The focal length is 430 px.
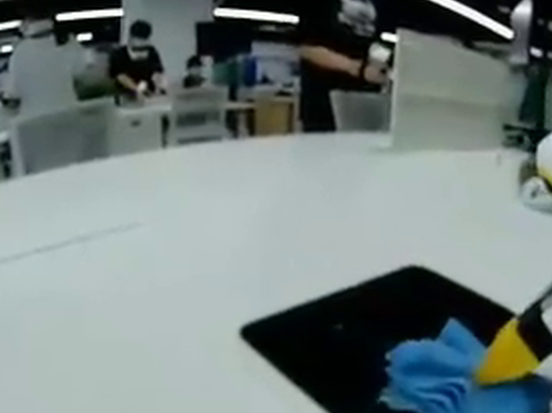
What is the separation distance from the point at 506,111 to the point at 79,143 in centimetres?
179.1

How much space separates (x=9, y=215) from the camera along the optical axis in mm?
666

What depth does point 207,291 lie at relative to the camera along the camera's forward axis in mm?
392

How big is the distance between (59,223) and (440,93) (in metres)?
1.152

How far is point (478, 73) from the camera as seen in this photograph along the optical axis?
1373 mm

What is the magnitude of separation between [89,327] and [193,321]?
0.092 meters

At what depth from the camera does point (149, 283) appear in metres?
0.408

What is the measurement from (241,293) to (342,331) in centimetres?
11.0

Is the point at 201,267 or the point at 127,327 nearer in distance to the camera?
the point at 127,327

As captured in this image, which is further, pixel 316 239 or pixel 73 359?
pixel 316 239

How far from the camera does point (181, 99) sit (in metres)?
3.231

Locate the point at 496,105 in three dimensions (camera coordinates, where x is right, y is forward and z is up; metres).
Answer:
(0.851, 1.499, 0.445)

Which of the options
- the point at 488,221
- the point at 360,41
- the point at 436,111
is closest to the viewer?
the point at 488,221

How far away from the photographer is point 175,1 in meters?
5.254

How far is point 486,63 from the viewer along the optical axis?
139.1 cm

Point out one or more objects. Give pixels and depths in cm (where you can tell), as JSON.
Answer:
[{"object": "dark rectangular mirror", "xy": [342, 335]}, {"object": "blue cleaning cloth", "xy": [476, 395], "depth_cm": 22.7}, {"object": "white round table", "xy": [71, 345], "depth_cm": 30.2}]

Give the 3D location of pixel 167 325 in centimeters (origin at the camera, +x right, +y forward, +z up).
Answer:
(-9.0, 33.5, -9.6)

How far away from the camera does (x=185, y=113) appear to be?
3.268 m
